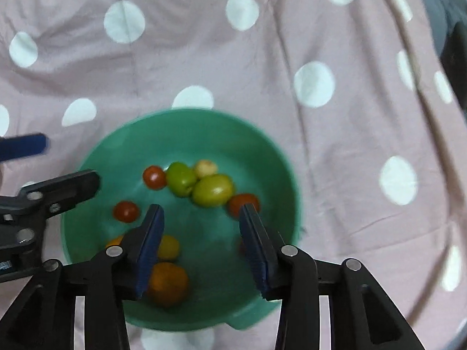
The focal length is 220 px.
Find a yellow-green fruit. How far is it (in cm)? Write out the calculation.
Location: (213, 190)
Opposite edges: (191, 195), (234, 187)
Size in the image = √((234 − 191)² + (195 − 187)²) = 44 px
Actual size ≈ 4.6 cm
Distance from the camera = focal length × actual size ÷ size in the image = 220 × 4.6 ÷ 44 = 23.0 cm
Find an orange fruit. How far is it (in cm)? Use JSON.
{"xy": [169, 287], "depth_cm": 16.1}
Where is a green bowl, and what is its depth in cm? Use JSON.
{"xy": [183, 135], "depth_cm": 24.9}
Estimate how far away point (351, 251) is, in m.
0.20
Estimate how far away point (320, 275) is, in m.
0.06
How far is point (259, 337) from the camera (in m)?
0.15
